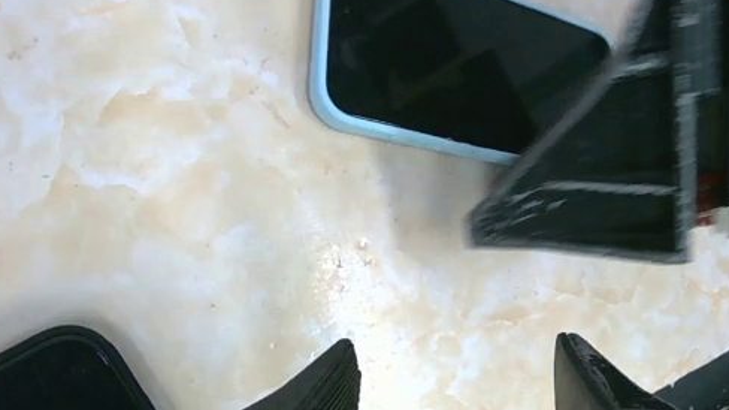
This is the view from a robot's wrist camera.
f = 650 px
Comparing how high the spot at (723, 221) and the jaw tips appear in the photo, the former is higher.
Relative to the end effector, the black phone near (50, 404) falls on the left.
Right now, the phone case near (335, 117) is 12.9 centimeters from the gripper tips.
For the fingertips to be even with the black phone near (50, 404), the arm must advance 0.8 centimeters.
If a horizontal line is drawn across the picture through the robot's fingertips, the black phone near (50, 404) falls below it.
